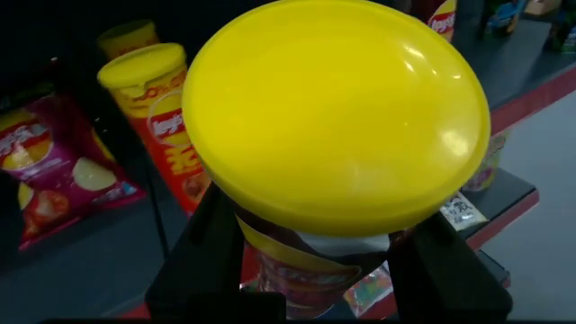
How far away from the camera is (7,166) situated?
393 mm

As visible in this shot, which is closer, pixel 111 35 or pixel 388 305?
pixel 111 35

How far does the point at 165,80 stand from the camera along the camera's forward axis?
25.5 cm

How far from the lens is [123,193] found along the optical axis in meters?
0.437

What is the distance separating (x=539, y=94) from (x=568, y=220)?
1.108 meters

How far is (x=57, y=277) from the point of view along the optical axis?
35.2cm

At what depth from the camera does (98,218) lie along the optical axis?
1.385 feet

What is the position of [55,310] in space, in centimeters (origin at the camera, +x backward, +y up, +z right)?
(-31.6, -15.8, -25.4)

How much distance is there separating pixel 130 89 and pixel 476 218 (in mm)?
846

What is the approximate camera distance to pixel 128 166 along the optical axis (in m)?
0.502

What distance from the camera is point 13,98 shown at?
0.400m

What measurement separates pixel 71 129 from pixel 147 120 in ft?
0.751

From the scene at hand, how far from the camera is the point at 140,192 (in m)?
0.442

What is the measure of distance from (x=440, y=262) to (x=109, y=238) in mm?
418

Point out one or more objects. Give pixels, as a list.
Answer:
- can (335, 112)

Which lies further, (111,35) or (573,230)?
(573,230)

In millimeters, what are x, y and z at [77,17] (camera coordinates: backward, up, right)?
(-425, 221, -309)

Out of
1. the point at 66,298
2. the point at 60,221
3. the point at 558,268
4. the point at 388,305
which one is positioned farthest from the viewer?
the point at 558,268
